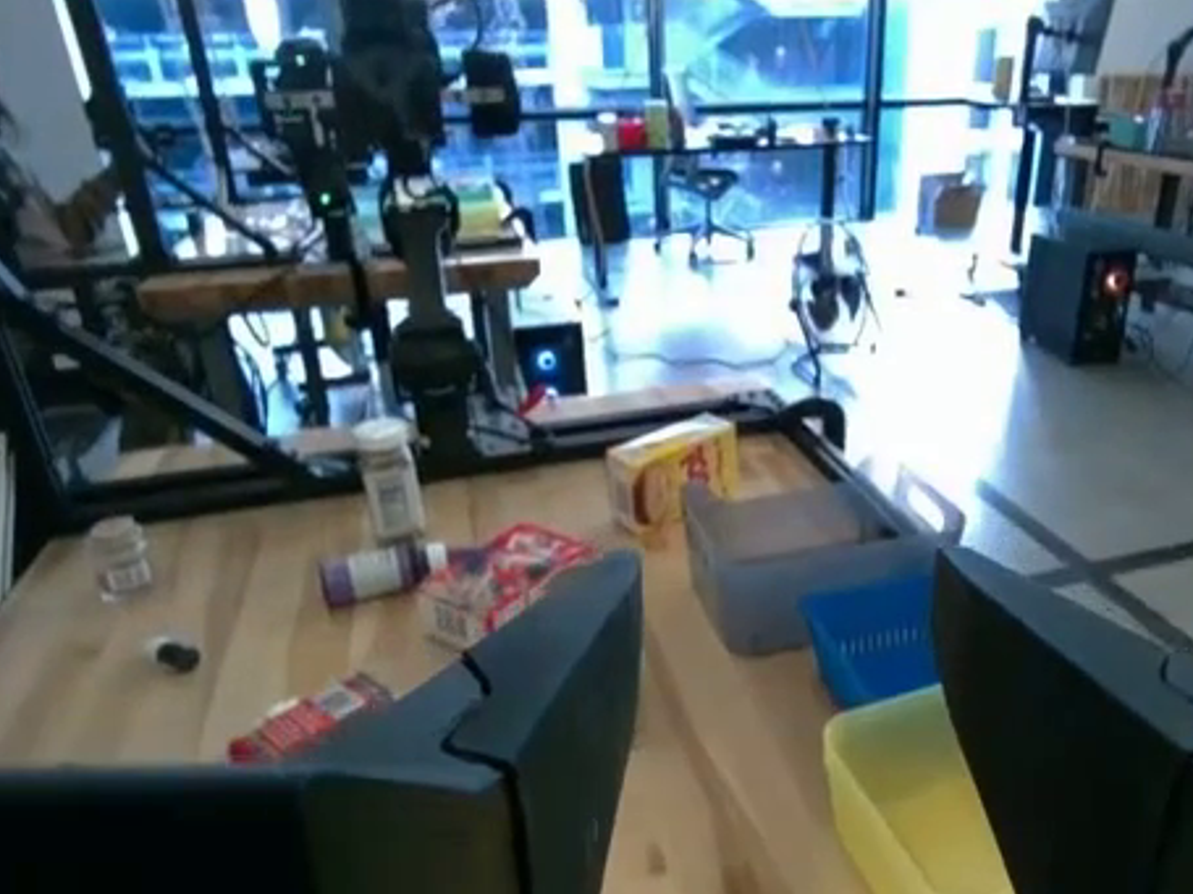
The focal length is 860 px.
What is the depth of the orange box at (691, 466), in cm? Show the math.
Real size ≈ 12.6 cm
Edge pixels: (611, 497), (736, 449)
Size in the image = sqrt((736 - 611)^2 + (497 - 449)^2) = 134 px
Distance = focal length * real size / size in the image = 860 * 12.6 / 134 = 80.9 cm
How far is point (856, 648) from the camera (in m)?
0.606
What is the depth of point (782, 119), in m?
4.365
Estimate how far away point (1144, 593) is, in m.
2.067
